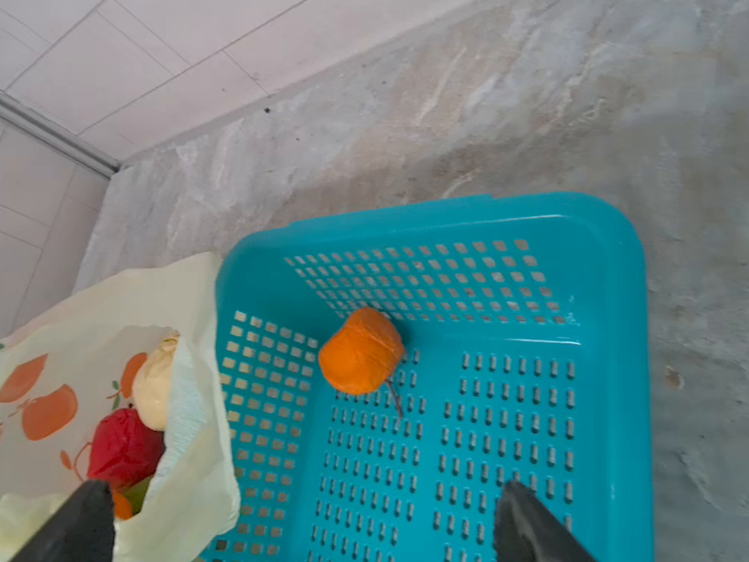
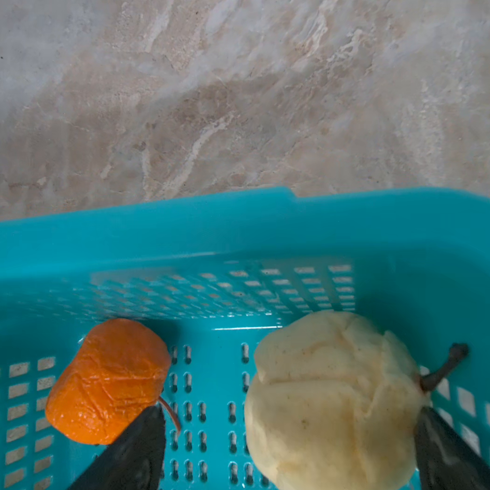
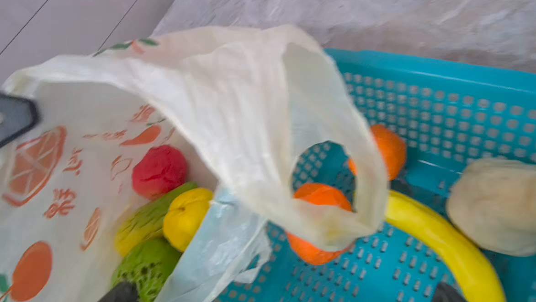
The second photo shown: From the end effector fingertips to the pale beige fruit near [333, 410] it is 1.6 cm.
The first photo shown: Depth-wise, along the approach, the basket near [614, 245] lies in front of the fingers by 11.0 cm.
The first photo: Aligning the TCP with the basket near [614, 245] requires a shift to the right.
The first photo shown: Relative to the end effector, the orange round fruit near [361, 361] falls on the right.
